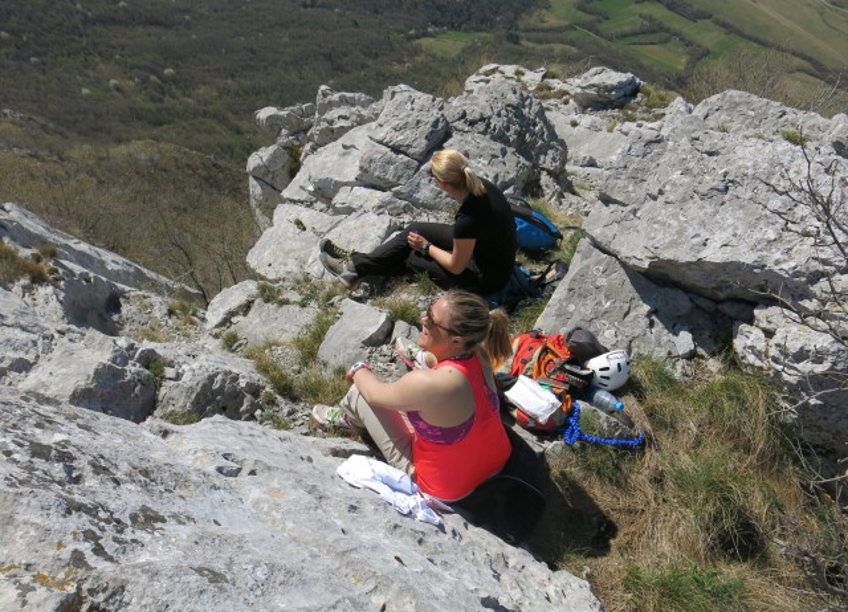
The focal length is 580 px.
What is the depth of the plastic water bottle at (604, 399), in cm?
501.6
